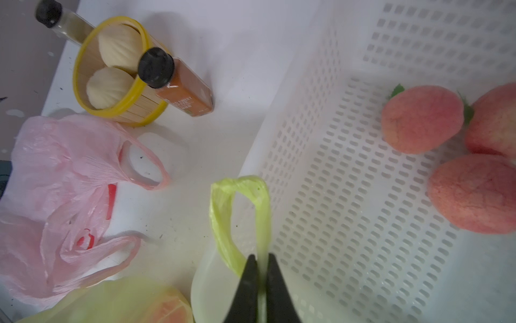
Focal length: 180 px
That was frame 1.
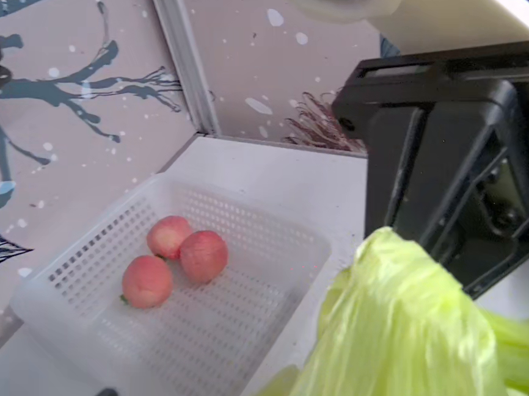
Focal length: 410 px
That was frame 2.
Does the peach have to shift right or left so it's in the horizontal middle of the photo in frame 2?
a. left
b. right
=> b
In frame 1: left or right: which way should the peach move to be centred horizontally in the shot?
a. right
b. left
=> b
